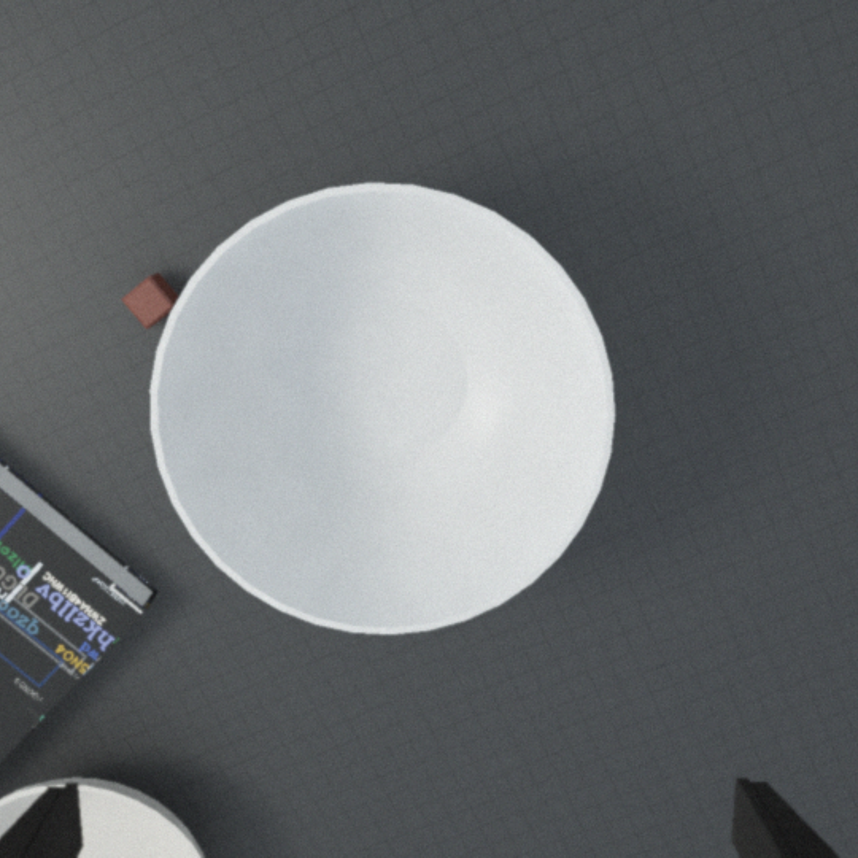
Input: For the bowl at (382,409), what's the left/right correction for the gripper? Roughly is fine. Answer in a sentence.
Output: To line the gripper up with the bowl at (382,409), it needs to move 1 cm left.
Input: I'm trying to aim at the block at (151,301) — tell me the sideways and up/down shift. Roughly is fine. Answer in a sentence.
Output: Aiming the tool tip at the block at (151,301) without moving forward requires 12 cm left and 5 cm up.
Input: How far must the arm move sideways so the gripper is aligned with pixel (297,310)? Roughly is fine. Answer in a sentence.
Output: Laterally, pixel (297,310) lies away from the gripper tips by 5 cm left.
Input: Up or down, going by the wrist camera, to point the end effector at pixel (297,310)? Answer in a sentence.
Output: To point right at pixel (297,310), the image-frame shift for the gripper is up.
Input: How much approach distance remains between the fingertips and the block at (151,301)? Roughly is fine. Answer in a sentence.
Output: Counting only the direction the gripper points, the block at (151,301) is ahead of the jaw tips by 35 cm.
Input: Looking at the image, how far left or right of the fingertips is pixel (366,539)? Roughly is fine. Answer in a sentence.
Output: The side offset from the fingertips to pixel (366,539) works out to 2 cm left.
